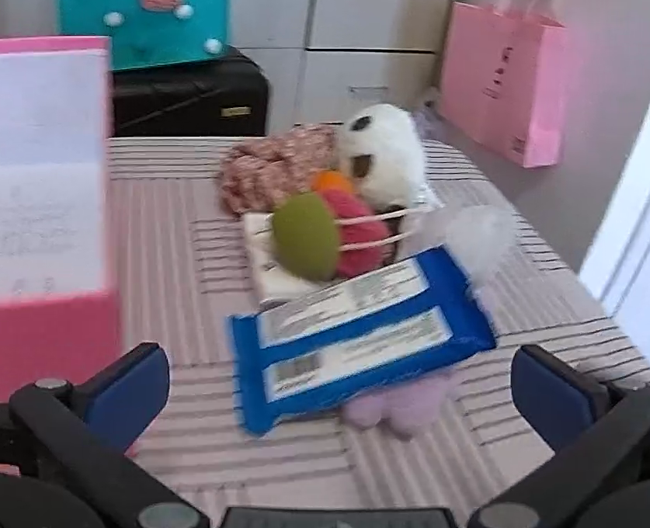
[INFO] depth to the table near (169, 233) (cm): 39.2
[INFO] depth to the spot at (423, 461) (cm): 27.8
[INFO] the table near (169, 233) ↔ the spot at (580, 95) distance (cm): 79.6
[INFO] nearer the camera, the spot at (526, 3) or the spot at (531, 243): spot at (531, 243)
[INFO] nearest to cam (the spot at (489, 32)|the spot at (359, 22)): spot at (489, 32)
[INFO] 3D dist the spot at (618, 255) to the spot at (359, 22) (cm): 74.1
